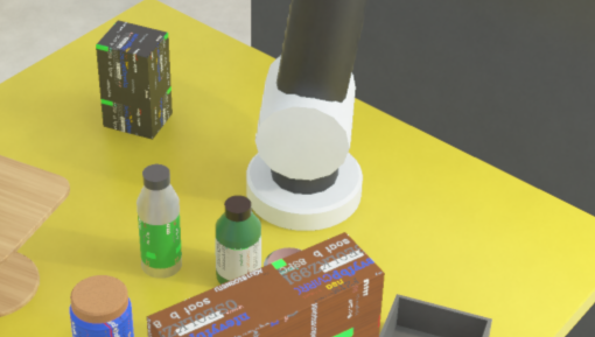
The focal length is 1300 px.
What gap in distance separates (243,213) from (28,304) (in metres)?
0.264

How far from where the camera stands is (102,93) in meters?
1.678

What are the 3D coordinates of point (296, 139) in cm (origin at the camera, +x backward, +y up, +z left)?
(-149.1, 3.3, 0.1)

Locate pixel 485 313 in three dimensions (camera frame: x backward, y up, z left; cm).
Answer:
(-147.1, -16.4, -21.4)

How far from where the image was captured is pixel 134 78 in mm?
1641

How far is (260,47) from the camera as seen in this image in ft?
7.346

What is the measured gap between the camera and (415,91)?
2.049 metres

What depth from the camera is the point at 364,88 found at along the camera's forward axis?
212.2cm

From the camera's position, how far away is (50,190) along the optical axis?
1.425m

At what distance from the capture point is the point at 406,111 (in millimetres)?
2086

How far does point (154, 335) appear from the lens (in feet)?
3.423

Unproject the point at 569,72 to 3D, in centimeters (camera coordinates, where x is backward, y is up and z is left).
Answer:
(-183.1, 13.6, -38.6)

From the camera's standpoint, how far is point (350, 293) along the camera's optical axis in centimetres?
107.7
